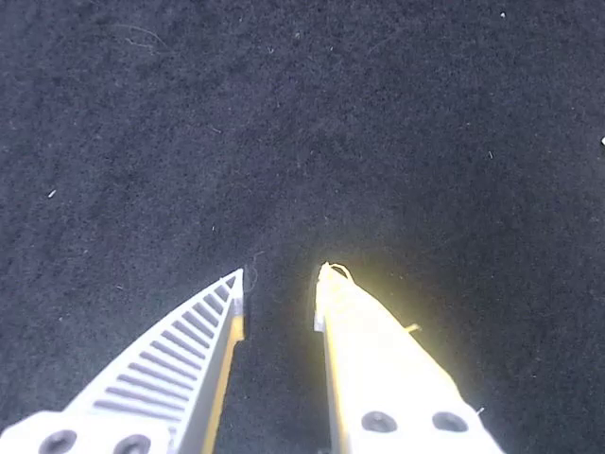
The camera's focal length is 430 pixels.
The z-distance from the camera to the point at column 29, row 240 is 14.8 cm.
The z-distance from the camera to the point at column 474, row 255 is 16.8 cm.
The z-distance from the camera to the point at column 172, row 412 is 8.1 cm.
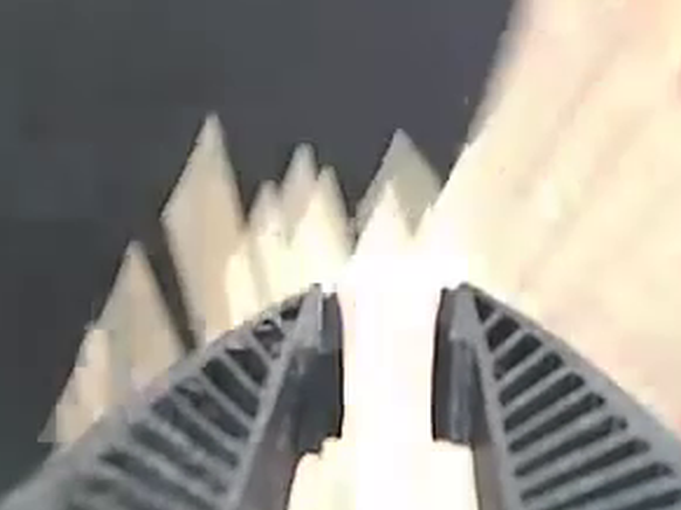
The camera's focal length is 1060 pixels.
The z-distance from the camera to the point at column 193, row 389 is 11.1 cm.
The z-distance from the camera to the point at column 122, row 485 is 9.7 cm.
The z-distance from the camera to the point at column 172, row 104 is 32.8 cm.
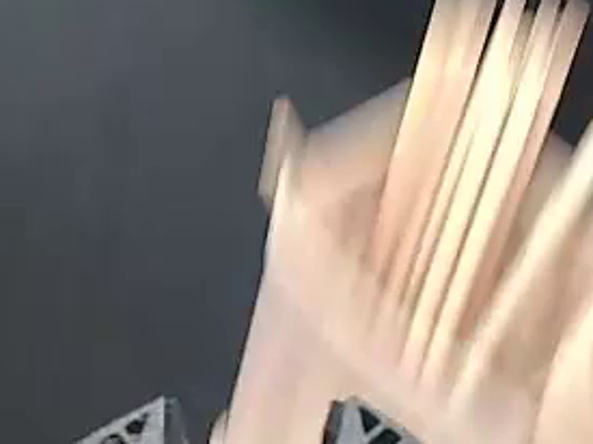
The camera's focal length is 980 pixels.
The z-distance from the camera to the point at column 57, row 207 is 38.4 cm.
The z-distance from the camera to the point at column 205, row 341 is 36.0 cm.
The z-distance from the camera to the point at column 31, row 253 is 36.9 cm.
